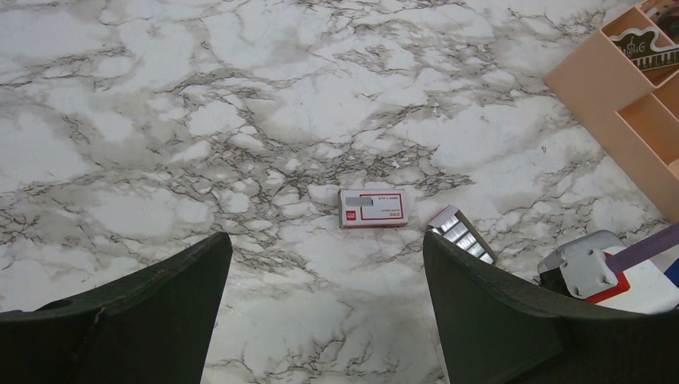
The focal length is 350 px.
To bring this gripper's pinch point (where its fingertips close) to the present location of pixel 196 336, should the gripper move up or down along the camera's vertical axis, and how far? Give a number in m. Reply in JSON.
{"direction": "down", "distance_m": 0.027}

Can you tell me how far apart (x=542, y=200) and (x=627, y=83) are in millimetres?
145

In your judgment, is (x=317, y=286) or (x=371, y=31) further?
(x=371, y=31)

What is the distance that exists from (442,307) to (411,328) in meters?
0.233

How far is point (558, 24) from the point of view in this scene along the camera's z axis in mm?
468

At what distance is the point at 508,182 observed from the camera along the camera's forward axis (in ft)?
1.288

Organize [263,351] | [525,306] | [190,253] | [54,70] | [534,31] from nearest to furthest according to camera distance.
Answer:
[525,306] < [190,253] < [263,351] < [54,70] < [534,31]

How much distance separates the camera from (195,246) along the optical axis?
12.4 centimetres

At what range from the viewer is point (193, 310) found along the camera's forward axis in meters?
0.110

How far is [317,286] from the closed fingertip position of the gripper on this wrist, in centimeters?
20.0

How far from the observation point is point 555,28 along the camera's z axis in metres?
0.465

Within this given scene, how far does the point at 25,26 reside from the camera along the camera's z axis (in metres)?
0.374

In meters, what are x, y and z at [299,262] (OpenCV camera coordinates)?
(-0.042, 0.065, 0.341)

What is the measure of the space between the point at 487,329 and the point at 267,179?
0.987 ft

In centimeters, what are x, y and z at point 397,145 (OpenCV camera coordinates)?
(6.1, -5.7, 38.9)

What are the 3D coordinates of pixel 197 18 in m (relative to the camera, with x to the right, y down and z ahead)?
(-0.170, -0.208, 0.403)

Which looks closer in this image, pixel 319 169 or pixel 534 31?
pixel 319 169

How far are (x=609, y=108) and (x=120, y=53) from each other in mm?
551

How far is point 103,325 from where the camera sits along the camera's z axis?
6.9 cm

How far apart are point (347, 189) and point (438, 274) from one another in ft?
0.803

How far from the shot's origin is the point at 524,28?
458 millimetres

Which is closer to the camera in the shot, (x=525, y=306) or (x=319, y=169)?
(x=525, y=306)

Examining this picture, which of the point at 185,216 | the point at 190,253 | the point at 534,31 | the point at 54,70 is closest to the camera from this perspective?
the point at 190,253

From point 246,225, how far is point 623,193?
435 millimetres

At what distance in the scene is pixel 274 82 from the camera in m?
0.392

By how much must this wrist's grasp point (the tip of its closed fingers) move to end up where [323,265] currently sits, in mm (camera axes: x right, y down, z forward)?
(-11, 49, 194)

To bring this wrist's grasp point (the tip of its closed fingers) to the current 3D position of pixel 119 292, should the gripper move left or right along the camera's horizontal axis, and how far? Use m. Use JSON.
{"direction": "left", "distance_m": 0.046}
